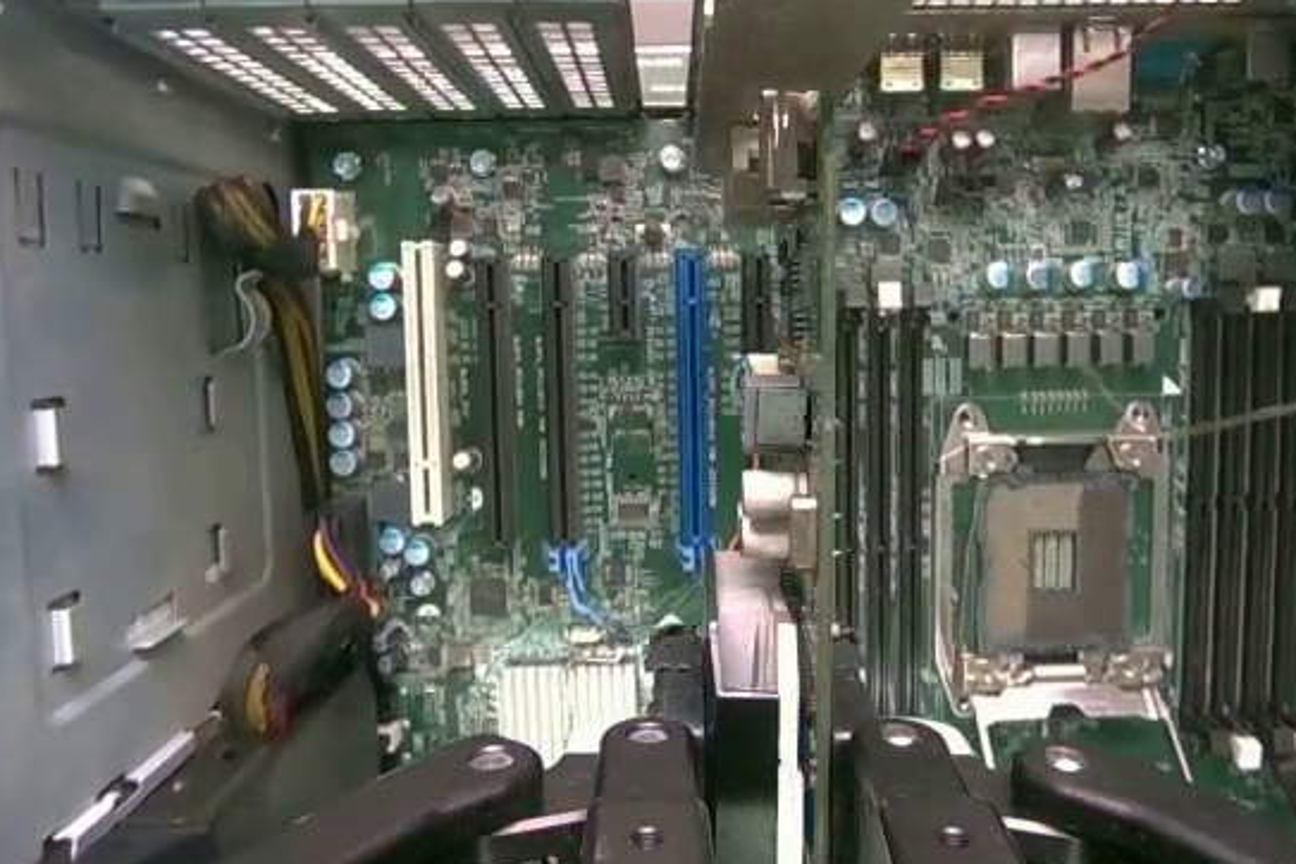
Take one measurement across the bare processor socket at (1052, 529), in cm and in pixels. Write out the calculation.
Physical size ≈ 7.9 cm
Edge pixels: (1052, 433), (1052, 674)
Apparent size = 674 − 433 = 241 px
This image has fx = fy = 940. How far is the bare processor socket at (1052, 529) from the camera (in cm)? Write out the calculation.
Depth = focal length × physical size / apparent size = 940 × 7.9 / 241 = 30.8 cm
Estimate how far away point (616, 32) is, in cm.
20.5
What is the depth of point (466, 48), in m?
0.215
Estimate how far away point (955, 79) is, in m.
0.277
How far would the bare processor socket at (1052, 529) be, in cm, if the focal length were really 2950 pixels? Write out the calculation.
Depth = focal length × physical size / apparent size = 2950 × 7.9 / 241 = 96.7 cm
